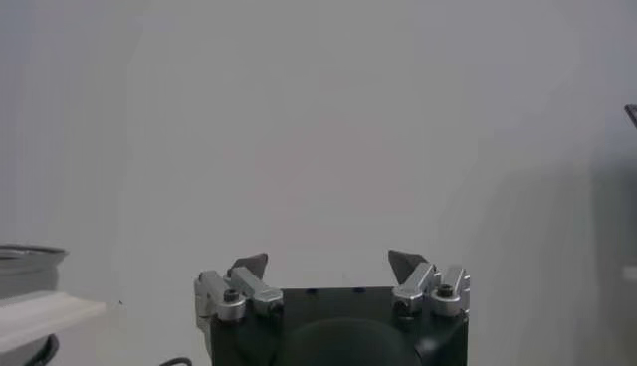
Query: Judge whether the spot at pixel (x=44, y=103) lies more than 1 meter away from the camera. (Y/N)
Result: N
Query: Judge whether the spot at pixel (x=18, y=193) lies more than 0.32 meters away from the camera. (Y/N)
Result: Y
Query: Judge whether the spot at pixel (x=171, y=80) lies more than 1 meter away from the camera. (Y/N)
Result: N
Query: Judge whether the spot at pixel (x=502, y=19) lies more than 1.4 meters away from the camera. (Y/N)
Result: N
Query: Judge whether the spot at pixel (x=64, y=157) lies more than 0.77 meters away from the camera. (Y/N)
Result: N
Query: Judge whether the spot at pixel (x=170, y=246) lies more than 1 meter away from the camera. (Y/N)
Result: N
